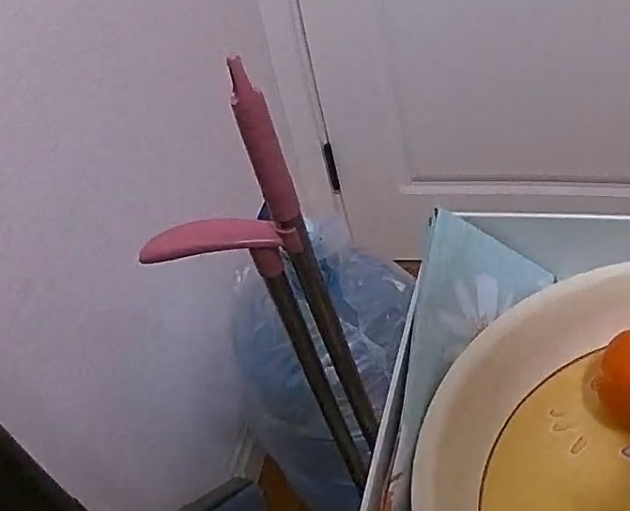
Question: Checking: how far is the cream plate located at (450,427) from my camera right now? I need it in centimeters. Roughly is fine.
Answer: 23 centimeters

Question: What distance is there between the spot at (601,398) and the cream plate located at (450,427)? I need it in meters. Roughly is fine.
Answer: 0.06 meters

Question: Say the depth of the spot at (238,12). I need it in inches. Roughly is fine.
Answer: 44 inches

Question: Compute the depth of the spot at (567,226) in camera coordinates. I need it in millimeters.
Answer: 288 millimeters

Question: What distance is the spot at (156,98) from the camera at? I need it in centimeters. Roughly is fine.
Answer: 92 centimeters

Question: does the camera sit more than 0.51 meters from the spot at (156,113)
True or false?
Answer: true

